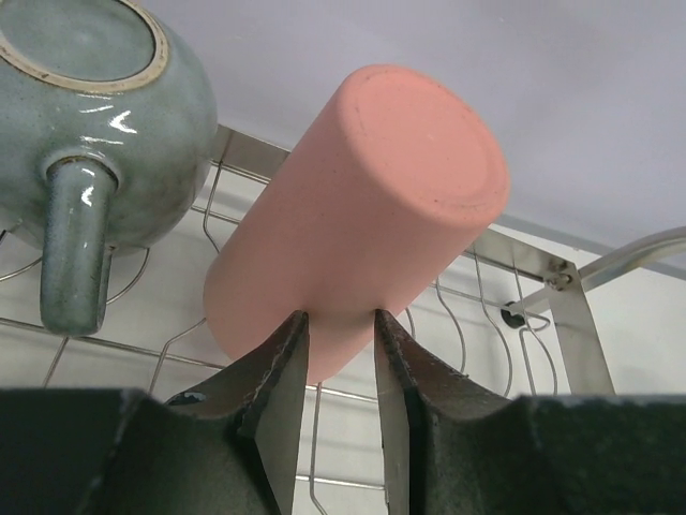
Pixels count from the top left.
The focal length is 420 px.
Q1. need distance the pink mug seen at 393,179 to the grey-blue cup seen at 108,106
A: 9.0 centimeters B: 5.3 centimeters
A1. A: 9.0 centimeters

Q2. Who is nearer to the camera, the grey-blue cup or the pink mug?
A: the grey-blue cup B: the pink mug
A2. B: the pink mug

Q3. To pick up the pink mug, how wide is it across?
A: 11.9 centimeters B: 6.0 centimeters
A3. B: 6.0 centimeters

